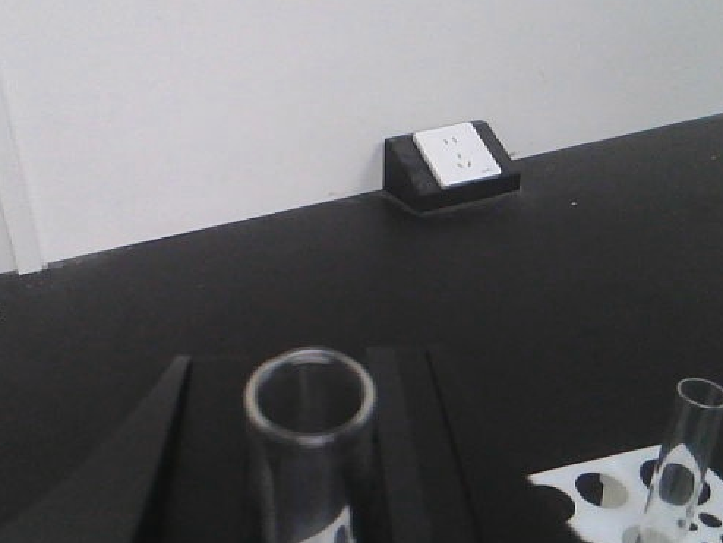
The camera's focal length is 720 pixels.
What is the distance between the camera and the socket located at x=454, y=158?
881 mm.
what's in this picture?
A black tabletop against a white wall, with a power outlet at the back, a clear tube between dark gripper fingers in front, and another clear tube at a white plate with round holes on the right.
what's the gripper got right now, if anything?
It looks to be holding a clear, open-topped tube.
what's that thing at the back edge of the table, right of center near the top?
It's a white power outlet on a black slanted housing.
